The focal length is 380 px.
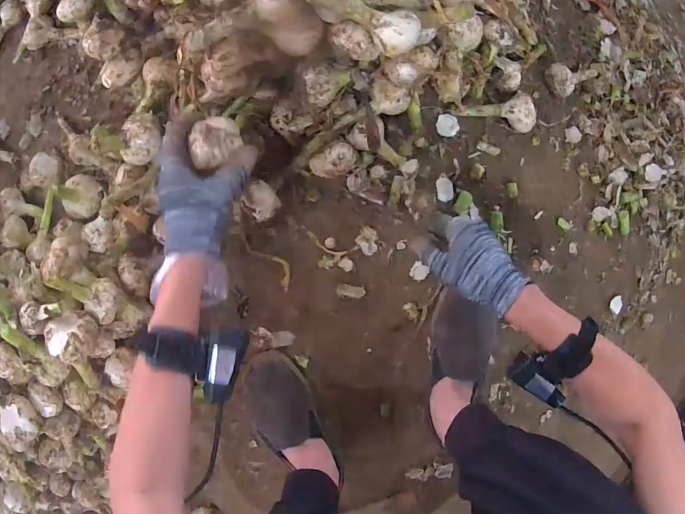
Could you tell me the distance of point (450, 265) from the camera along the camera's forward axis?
1.181 feet

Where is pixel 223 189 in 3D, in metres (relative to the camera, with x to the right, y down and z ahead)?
(-0.105, -0.062, 0.324)

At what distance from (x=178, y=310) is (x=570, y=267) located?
55.1 cm

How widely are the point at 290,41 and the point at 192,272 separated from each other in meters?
0.23

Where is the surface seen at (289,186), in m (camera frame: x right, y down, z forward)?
(-0.066, -0.090, 0.473)

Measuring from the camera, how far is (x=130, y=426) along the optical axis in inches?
9.99

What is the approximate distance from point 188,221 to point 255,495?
1.618 feet

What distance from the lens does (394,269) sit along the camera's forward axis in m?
0.51

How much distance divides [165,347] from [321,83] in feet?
0.98

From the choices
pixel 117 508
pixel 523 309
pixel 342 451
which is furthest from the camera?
pixel 342 451

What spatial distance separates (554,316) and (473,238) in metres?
0.11

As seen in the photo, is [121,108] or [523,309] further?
[121,108]

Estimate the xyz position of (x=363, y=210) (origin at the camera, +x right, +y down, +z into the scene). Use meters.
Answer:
(0.028, -0.059, 0.489)

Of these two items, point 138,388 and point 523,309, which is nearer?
point 138,388

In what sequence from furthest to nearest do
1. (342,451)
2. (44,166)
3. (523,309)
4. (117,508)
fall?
(342,451)
(44,166)
(523,309)
(117,508)

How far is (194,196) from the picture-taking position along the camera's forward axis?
0.31 m

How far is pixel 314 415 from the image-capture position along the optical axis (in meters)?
0.51

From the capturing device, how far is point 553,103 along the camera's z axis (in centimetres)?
46.6

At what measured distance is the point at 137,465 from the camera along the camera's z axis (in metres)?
0.24

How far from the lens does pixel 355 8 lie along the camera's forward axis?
280 mm

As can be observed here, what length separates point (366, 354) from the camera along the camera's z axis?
1.724 feet

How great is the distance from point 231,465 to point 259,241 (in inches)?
15.07
